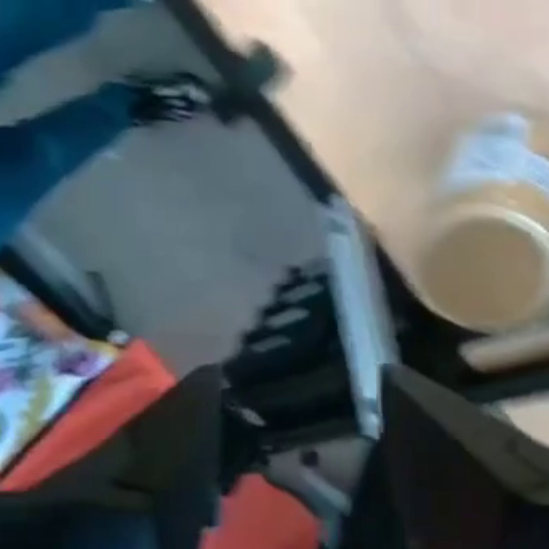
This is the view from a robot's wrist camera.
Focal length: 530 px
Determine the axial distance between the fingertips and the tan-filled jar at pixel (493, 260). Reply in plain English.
The tan-filled jar at pixel (493, 260): 94 mm.

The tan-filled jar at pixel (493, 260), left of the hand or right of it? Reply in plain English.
Hmm, right.

